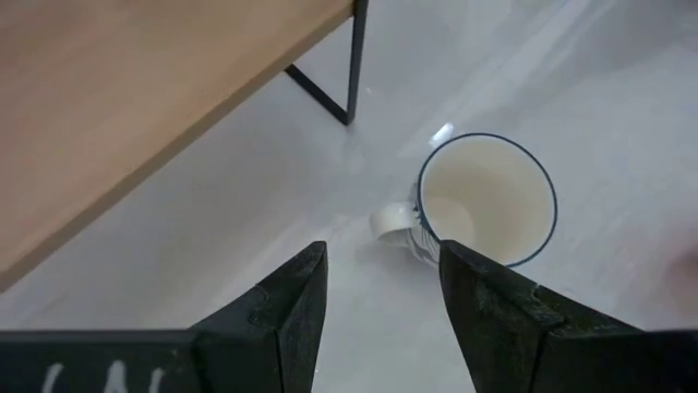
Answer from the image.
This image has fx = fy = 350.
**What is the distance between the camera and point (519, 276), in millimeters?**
roughly 80 millimeters

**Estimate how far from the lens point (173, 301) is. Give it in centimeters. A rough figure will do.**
roughly 28 centimeters

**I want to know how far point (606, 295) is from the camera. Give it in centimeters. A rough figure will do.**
roughly 30 centimeters

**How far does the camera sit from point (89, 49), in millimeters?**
roughly 176 millimeters

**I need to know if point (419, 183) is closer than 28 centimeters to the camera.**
yes

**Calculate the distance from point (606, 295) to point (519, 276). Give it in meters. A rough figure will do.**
roughly 0.29 meters

